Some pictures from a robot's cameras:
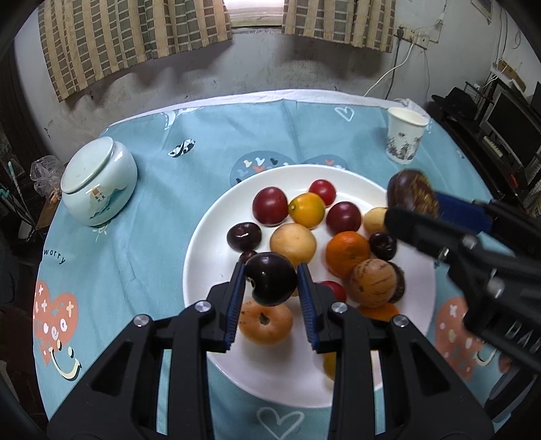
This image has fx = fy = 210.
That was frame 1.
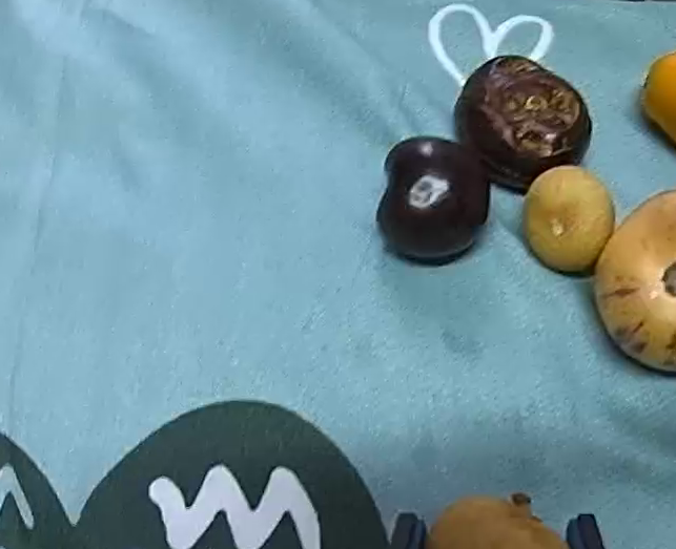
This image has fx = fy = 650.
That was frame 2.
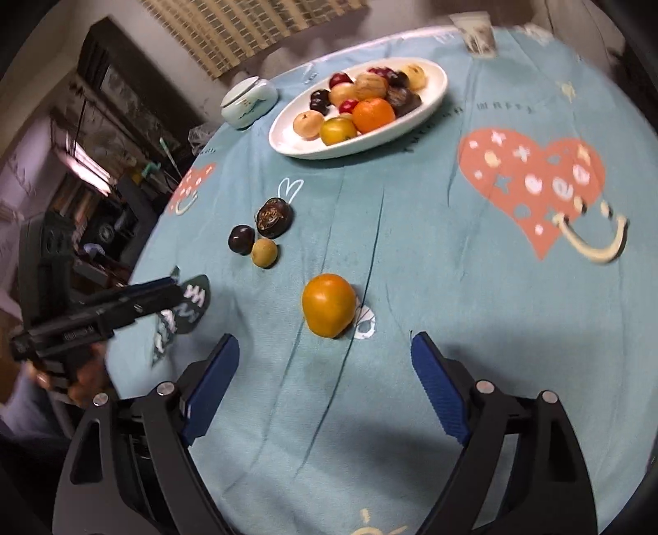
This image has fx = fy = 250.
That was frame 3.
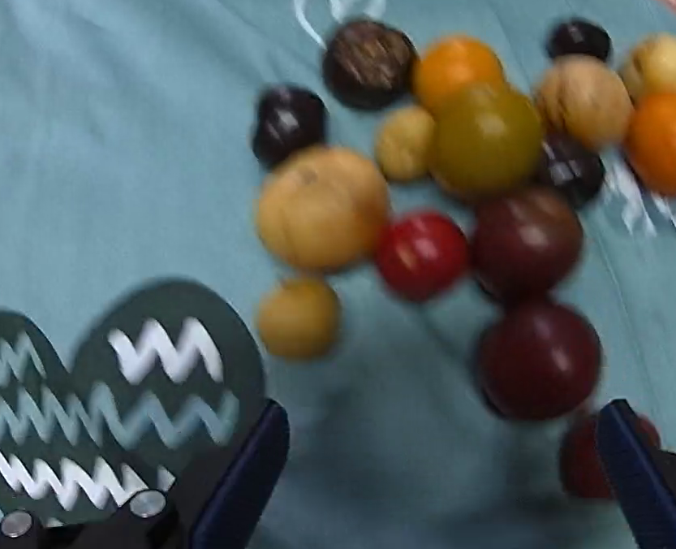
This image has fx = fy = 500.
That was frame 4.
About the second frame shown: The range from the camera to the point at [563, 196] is 0.158 m.
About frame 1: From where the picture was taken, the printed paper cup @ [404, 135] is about 0.257 m away.
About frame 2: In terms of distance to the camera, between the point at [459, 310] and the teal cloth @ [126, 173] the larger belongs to the teal cloth @ [126, 173].
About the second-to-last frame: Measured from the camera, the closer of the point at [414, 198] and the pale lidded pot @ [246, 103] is the point at [414, 198].
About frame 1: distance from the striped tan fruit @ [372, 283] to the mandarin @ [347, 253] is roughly 0.040 m
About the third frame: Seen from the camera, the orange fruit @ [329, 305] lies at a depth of 0.158 m.
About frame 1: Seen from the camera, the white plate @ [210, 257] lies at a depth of 0.197 m.
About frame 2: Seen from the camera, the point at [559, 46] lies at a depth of 0.208 m.
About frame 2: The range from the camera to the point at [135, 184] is 0.194 m.
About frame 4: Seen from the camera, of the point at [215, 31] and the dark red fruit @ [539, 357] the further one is the point at [215, 31].
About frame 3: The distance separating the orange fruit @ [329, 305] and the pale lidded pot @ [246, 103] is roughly 0.487 m.
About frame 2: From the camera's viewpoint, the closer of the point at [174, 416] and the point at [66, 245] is the point at [174, 416].
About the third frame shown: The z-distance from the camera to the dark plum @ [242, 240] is 0.257 m.
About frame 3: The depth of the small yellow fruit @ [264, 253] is 0.232 m.
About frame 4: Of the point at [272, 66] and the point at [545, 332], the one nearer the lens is the point at [545, 332].
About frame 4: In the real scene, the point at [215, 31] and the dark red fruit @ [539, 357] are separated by 0.200 m, point to point.
